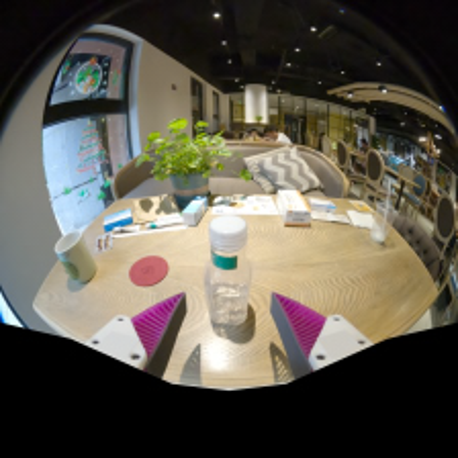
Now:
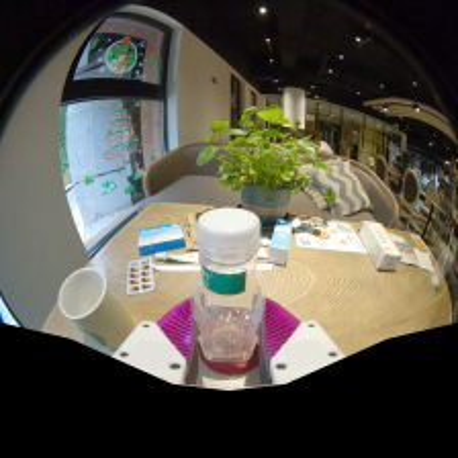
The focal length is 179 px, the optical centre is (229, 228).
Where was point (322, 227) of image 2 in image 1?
[239, 200]
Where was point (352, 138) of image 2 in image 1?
[319, 127]
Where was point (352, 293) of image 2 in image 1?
[249, 240]
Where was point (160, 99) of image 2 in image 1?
[123, 112]
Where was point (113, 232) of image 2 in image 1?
hidden
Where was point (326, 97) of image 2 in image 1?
[288, 90]
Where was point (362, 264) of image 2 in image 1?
[269, 222]
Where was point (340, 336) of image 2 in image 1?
hidden
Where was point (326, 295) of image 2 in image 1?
hidden
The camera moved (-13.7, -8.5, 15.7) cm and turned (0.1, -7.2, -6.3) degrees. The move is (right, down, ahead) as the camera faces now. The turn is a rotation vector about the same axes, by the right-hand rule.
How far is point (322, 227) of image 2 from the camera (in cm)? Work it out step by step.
Same point in image 1: (239, 200)
Lens distortion: too large to triangulate
Estimated depth ≈ 45.8 cm
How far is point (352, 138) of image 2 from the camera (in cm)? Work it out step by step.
Same point in image 1: (319, 127)
Lens distortion: too large to triangulate
Estimated depth ≈ 429.8 cm
